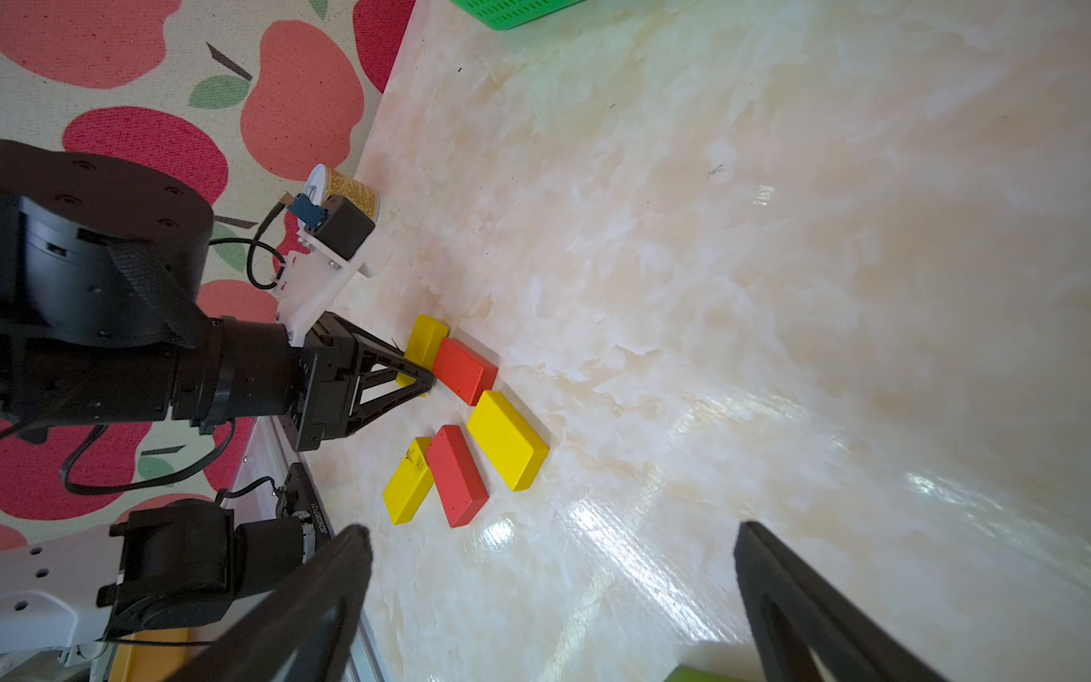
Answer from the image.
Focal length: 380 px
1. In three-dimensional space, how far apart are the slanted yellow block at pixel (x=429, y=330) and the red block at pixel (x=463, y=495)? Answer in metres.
0.134 metres.
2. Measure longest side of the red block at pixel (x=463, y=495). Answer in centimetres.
6.6 centimetres.
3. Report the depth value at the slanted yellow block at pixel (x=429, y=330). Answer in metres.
0.333 metres.
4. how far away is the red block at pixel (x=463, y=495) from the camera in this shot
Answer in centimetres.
26.6 centimetres.
